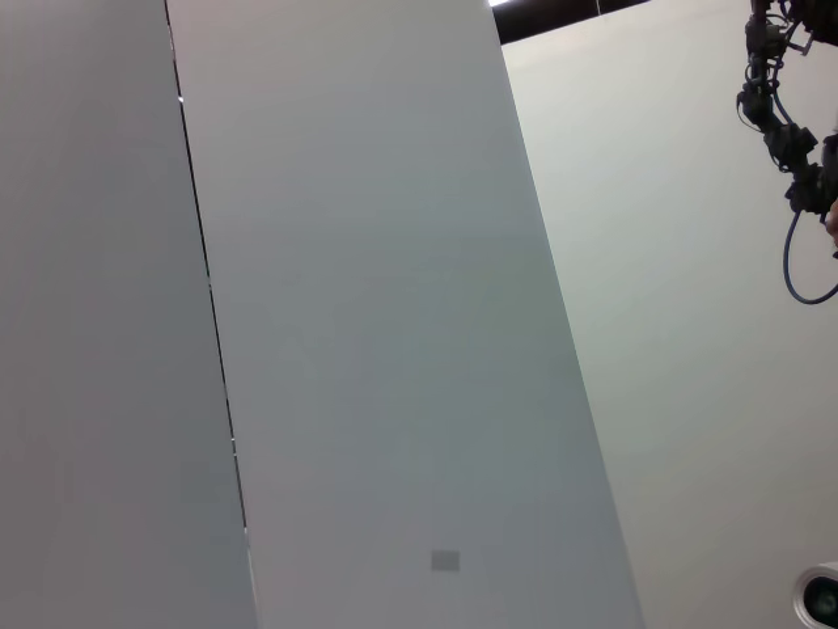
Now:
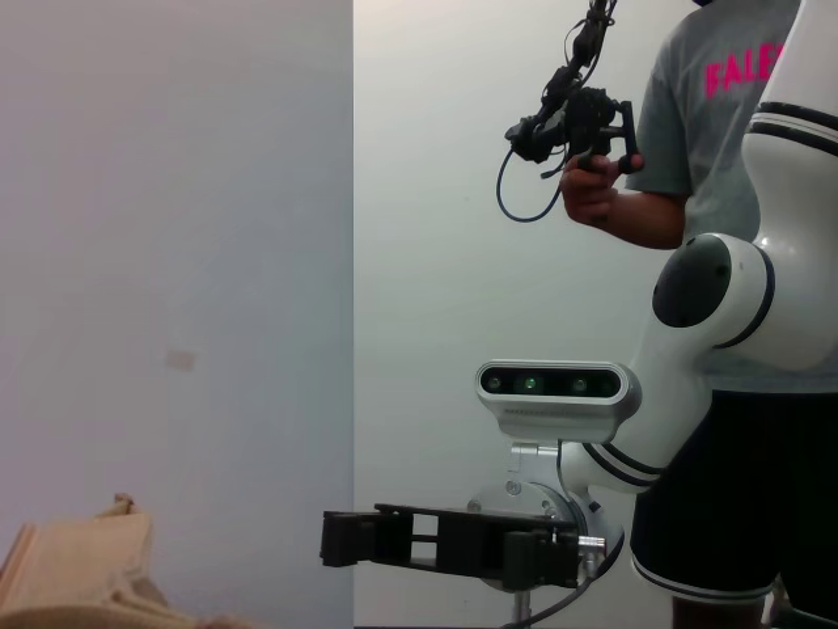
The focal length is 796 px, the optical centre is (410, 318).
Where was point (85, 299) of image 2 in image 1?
[346, 518]
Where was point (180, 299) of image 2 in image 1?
[432, 497]
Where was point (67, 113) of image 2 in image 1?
[296, 342]
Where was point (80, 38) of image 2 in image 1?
[294, 271]
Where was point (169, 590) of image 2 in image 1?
out of view
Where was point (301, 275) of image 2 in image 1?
[543, 445]
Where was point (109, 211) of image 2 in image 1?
[350, 425]
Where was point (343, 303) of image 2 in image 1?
[593, 464]
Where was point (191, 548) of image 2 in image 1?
out of view
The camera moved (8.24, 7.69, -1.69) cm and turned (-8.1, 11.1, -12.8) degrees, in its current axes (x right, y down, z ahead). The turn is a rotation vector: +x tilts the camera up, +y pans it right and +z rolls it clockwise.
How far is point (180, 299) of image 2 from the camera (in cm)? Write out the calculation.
Same point in image 1: (432, 497)
Lens distortion: small
Corrected for the turn = (432, 497) rotated by (8.1, -11.1, 12.8) degrees = (251, 368)
Shift in x = 251 - 180 = 71 px
Pixels from centre = 251 - 410 = -159 px
Depth = (focal length * move right - pixels from centre * move ahead) / shift = (796 * 8.24 - (-159) * (-1.69)) / 71 = (6559.04 - 268.71) / 71 = 6290.33 / 71 = 88.6 cm
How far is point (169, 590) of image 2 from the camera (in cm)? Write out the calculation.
Same point in image 1: out of view, so can't triangulate
Depth ~ 89.3 cm
